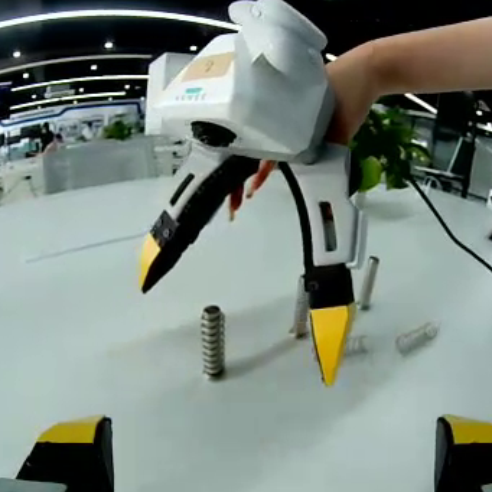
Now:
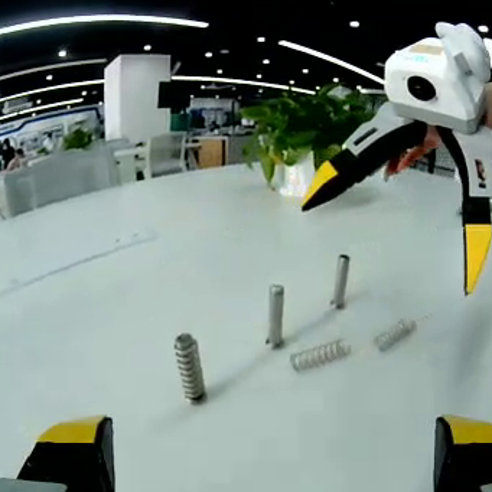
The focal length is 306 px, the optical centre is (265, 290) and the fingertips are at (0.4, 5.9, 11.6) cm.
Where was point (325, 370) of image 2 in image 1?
[345, 364]
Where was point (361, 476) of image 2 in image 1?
[370, 471]
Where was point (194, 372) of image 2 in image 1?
[217, 347]
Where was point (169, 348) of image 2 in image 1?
[196, 319]
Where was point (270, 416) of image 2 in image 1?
[287, 400]
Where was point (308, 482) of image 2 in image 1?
[317, 470]
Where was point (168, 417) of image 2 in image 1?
[185, 390]
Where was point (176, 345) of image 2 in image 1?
[204, 316]
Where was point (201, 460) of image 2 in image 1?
[213, 435]
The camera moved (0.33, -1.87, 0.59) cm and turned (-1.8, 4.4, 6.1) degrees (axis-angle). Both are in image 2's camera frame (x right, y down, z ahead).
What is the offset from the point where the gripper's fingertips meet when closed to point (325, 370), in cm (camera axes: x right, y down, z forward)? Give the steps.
Match in image 1: (345, 364)
Lens distortion: small
With the camera's turn undone = (345, 364) rotated by (1.8, -4.4, -6.1) degrees = (327, 345)
Shift in y = 345 - 370 = -25 px
Pixels from centre = 345 - 290 = 55 px
Depth = (focal length * move down - pixels from centre * move ahead) / shift = (306 * (-1.87) - 55 * 0.59) / (-25) = (-572.22 - 32.45) / (-25) = -604.67 / (-25) = 24.2 cm
Right of the camera: about 4.9 cm
Down from the camera: about 6.6 cm
From the fingertips = (right, down, depth) - fingertips = (4.9, 6.6, 24.2) - (0.4, 5.9, 11.6) = (4.5, 0.7, 12.6) cm
Would the fingertips close on that exact spot? no
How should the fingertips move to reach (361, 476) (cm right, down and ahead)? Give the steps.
Match in image 1: (370, 471)
Lens distortion: too large to triangulate
Depth by eye: about 15.6 cm
Right of the camera: about 5.9 cm
Down from the camera: about 11.5 cm
From the fingertips = (right, down, depth) - fingertips = (5.9, 11.5, 15.6) - (0.4, 5.9, 11.6) = (5.5, 5.6, 4.0) cm
Would the fingertips close on that exact spot? no
